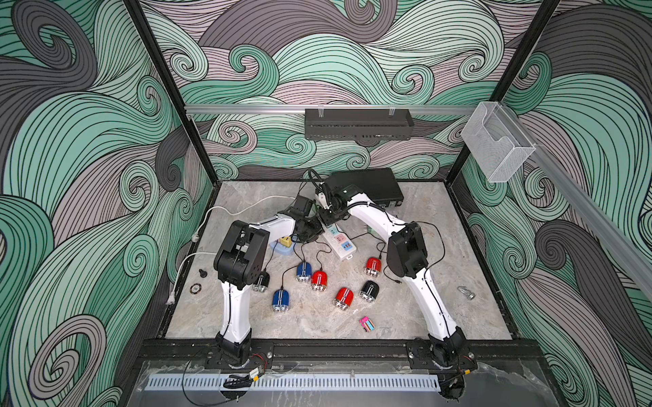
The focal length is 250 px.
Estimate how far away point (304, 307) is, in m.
0.850
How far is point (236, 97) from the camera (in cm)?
96.1
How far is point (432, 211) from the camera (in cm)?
111.6
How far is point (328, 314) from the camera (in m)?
0.832
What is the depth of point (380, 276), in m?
0.910
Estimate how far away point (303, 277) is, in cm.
87.8
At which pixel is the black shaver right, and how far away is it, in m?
(370, 290), 0.852 m
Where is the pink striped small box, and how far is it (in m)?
(368, 326), 0.777 m
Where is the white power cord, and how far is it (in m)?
(194, 237), 1.060 m
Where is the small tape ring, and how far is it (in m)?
(195, 288), 0.886 m
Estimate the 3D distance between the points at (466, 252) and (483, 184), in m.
0.297
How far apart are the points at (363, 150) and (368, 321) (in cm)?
72.4
